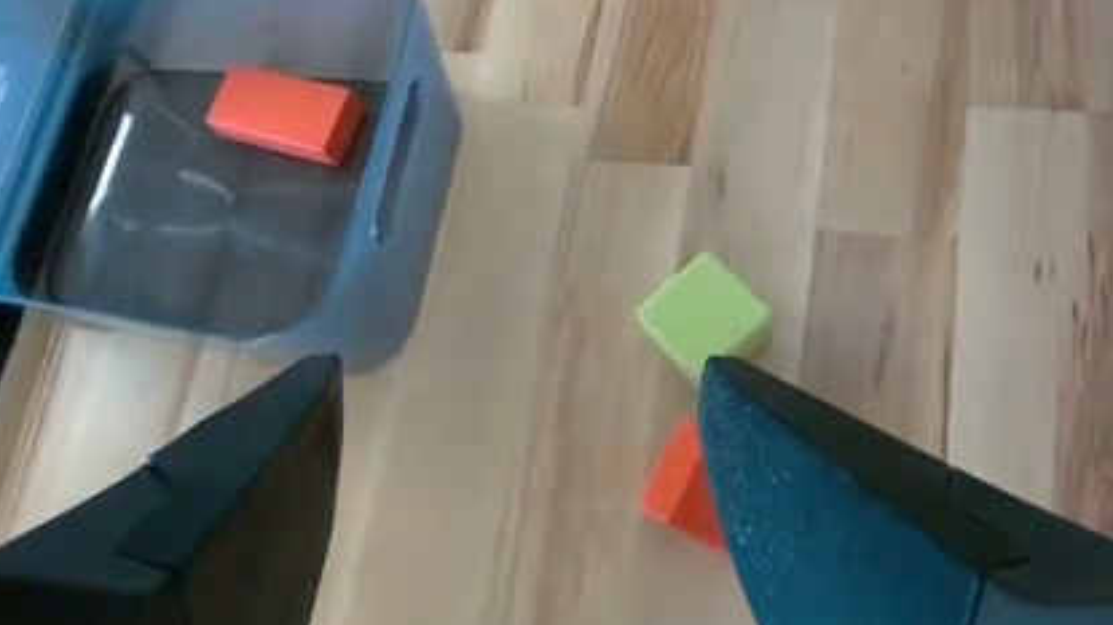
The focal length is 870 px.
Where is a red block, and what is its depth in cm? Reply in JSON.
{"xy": [290, 114], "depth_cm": 36.0}
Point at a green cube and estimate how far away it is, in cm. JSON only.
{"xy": [698, 307], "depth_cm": 26.9}
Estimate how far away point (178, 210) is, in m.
0.378
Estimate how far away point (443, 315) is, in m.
0.325
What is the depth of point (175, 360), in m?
0.352
